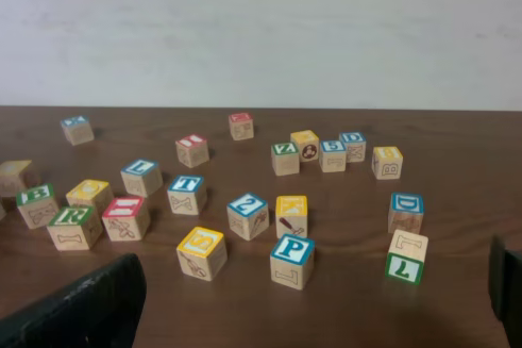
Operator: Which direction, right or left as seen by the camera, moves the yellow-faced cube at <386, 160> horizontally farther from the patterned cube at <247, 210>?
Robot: Right
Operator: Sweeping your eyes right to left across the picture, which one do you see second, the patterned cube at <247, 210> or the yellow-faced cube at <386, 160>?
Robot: The patterned cube
